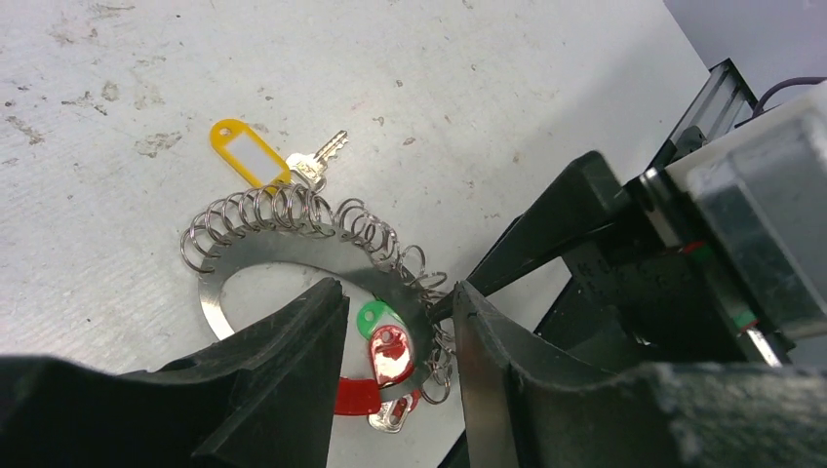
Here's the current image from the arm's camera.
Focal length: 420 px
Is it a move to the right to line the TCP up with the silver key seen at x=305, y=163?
No.

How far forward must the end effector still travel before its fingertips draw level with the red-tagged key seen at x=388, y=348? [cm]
2.0 centimeters.

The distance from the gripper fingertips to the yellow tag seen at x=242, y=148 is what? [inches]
5.2 inches.

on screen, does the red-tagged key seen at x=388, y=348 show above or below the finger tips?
Below.

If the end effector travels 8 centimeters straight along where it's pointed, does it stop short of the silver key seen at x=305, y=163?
Yes.

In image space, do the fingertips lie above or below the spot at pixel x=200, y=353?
Above.

